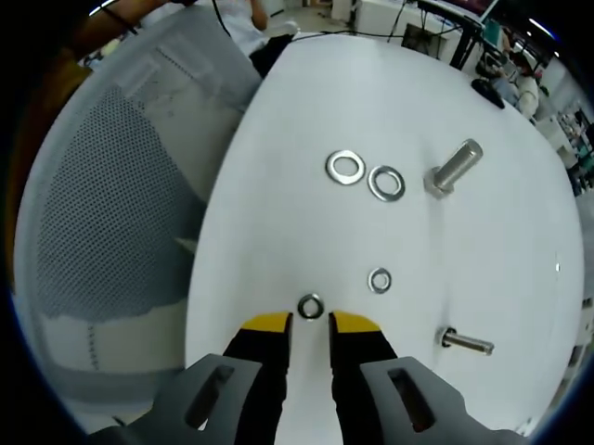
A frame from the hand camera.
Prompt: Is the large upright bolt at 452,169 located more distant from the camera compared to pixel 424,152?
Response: no

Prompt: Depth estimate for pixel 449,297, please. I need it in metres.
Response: 0.127 metres

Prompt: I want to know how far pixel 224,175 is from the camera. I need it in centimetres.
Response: 16.9 centimetres

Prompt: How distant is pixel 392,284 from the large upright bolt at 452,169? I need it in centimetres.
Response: 10.6 centimetres

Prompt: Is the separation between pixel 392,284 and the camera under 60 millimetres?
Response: no

